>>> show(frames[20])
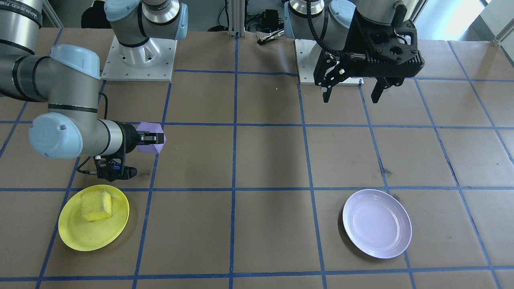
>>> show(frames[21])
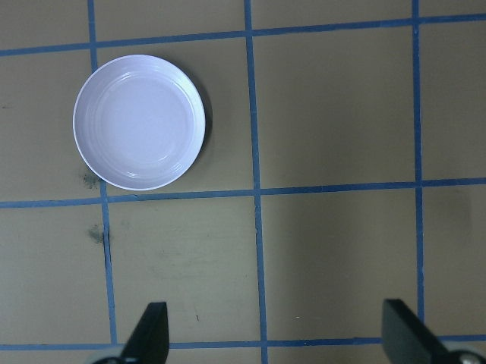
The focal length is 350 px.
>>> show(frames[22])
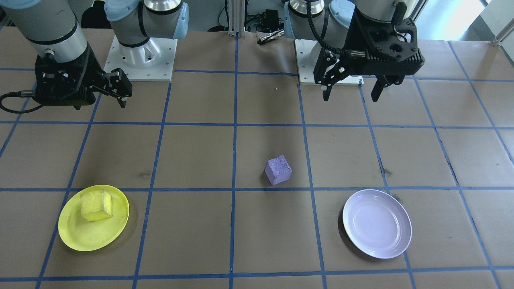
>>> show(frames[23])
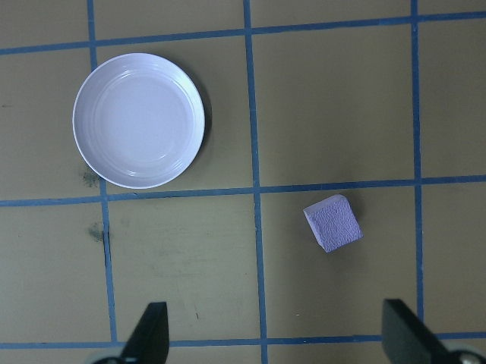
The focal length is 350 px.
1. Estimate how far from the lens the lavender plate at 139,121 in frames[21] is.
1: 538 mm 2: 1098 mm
1
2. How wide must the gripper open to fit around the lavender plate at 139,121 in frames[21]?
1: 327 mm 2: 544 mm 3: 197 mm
3
